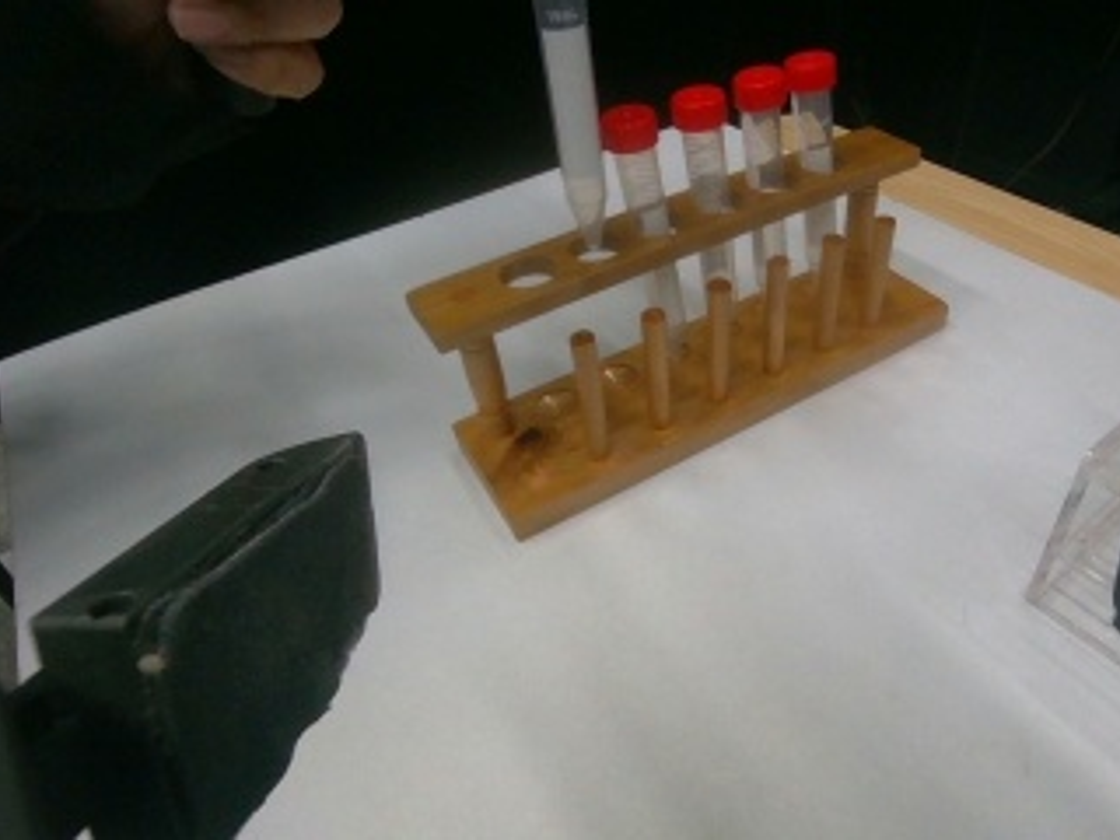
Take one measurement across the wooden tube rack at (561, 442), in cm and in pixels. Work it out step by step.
Real size: about 19.4 cm
Edge pixels: (477, 410), (888, 259)
Size in the image = sqrt((888 - 477)^2 + (410 - 259)^2) = 438 px
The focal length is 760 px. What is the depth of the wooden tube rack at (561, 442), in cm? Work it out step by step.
Distance from the camera = focal length * real size / size in the image = 760 * 19.4 / 438 = 33.7 cm
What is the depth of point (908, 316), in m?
0.38
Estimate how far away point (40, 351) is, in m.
0.43
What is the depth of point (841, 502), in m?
0.31
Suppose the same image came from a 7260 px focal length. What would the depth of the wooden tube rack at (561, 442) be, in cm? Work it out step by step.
Distance from the camera = focal length * real size / size in the image = 7260 * 19.4 / 438 = 321.6 cm
